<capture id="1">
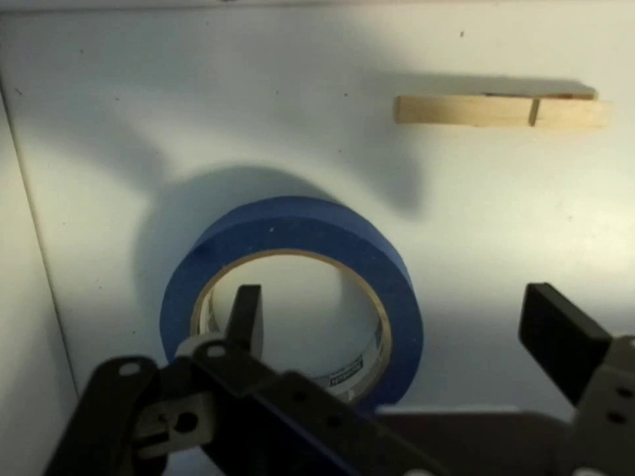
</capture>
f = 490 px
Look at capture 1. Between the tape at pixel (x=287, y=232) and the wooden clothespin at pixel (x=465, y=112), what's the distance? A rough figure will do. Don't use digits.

Eight centimetres

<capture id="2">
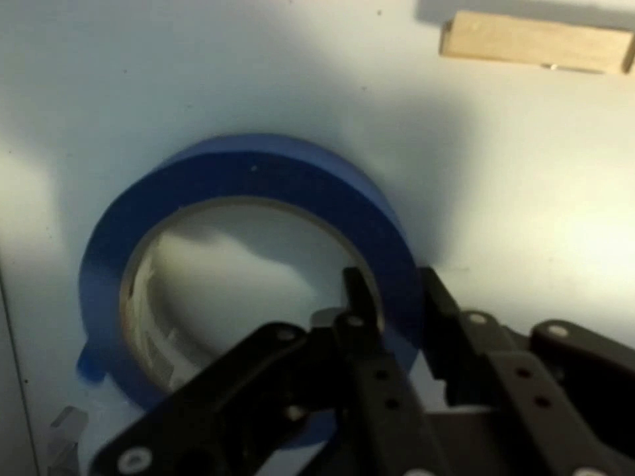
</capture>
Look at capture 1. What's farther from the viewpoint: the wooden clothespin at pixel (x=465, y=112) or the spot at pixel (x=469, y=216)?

The spot at pixel (x=469, y=216)

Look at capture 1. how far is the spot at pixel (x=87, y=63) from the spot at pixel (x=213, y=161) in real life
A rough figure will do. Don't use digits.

Six centimetres

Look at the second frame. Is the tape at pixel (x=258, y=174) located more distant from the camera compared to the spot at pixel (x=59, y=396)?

No

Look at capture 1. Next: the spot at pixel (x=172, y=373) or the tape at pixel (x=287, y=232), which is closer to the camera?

The spot at pixel (x=172, y=373)

